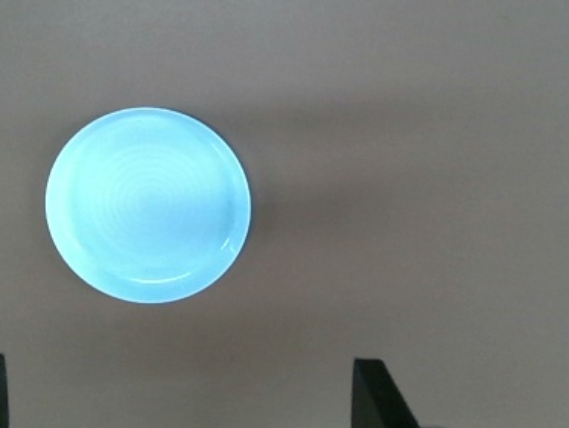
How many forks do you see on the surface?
There are no forks on the surface.

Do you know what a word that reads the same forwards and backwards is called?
A palindrome

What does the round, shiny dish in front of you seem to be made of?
Glossy plastic or glazed ceramic

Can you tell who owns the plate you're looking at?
No, I can't tell.

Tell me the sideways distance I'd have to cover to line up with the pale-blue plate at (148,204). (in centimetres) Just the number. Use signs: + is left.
5.5

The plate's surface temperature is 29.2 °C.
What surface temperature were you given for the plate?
29.2 °C

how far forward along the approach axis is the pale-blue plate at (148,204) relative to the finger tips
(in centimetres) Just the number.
37.7

